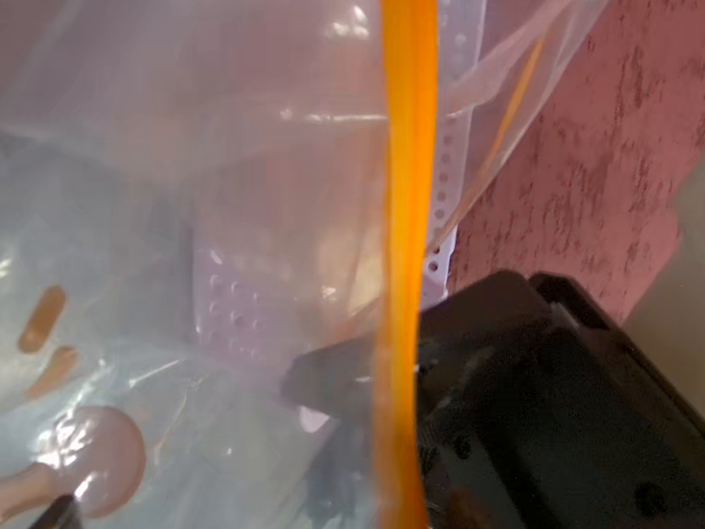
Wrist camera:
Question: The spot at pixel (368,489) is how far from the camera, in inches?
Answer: Close to 6.3 in.

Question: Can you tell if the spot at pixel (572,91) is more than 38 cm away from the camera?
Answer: yes

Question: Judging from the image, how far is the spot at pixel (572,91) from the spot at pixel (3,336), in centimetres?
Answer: Around 66.5 cm.

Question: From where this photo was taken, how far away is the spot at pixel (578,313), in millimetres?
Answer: I'd estimate 168 mm.

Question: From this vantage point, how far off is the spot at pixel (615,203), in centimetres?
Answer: The camera is 66.9 cm from the spot at pixel (615,203).

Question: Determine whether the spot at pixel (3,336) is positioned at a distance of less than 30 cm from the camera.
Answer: yes

